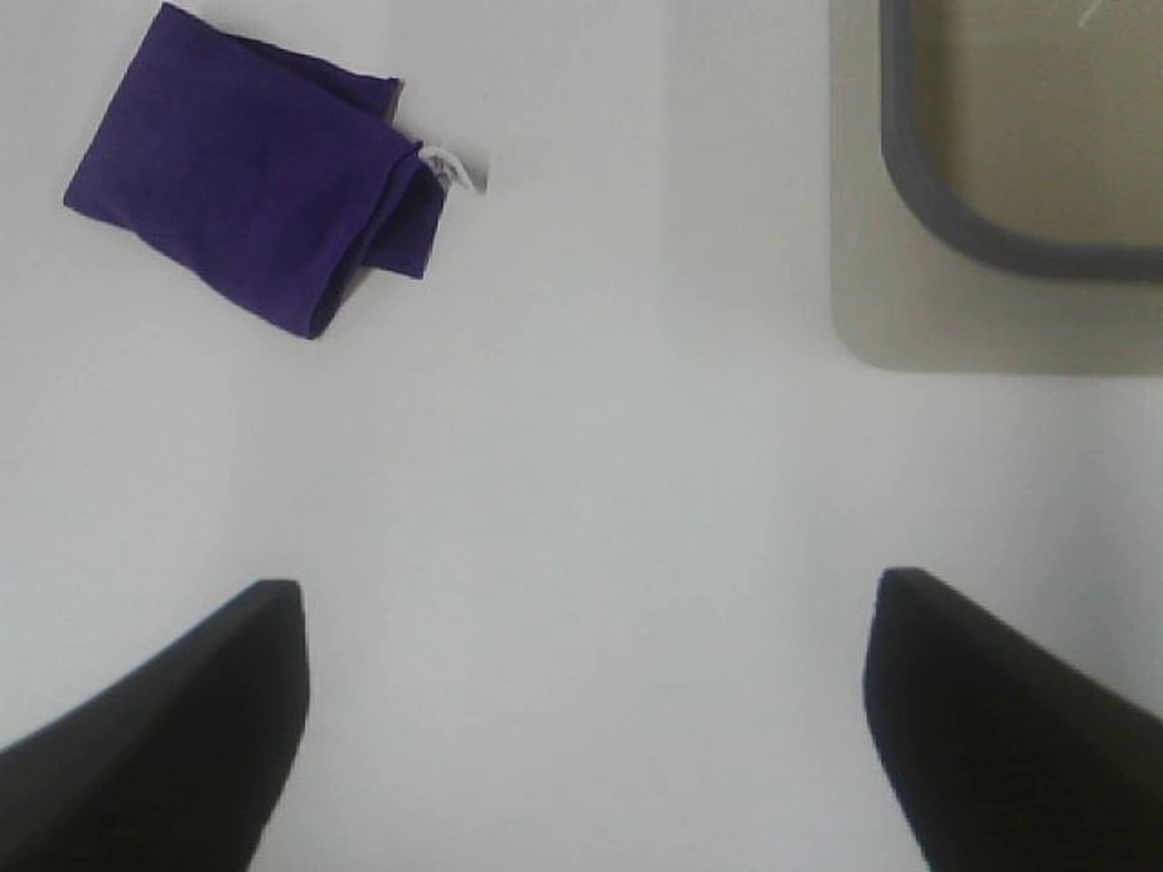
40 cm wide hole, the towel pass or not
Yep.
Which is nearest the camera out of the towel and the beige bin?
The beige bin.
